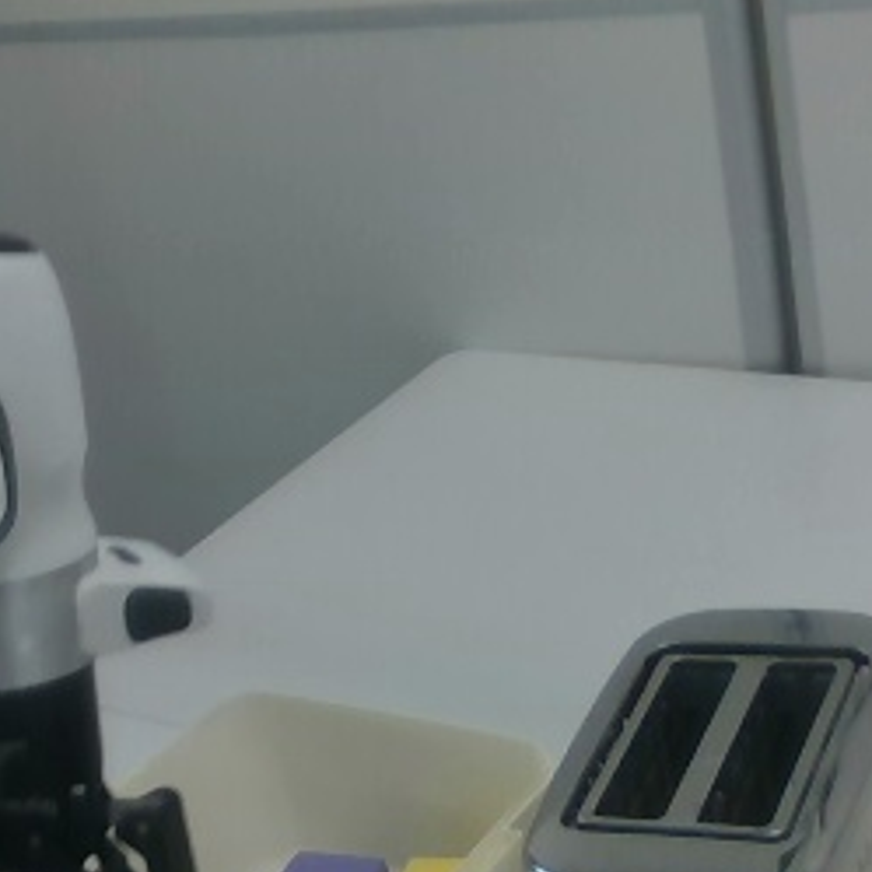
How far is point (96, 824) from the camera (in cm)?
91.8
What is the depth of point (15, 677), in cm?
86.3
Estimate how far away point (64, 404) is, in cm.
83.5
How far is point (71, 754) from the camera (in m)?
0.90
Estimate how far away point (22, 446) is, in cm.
82.3
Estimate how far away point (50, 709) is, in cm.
88.3
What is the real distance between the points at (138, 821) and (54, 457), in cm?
16.4
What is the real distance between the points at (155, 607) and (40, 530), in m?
0.07
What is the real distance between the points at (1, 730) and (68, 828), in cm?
6.4
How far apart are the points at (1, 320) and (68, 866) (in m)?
0.24
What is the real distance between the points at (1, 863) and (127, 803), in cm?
6.7
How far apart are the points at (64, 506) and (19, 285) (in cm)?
9.3
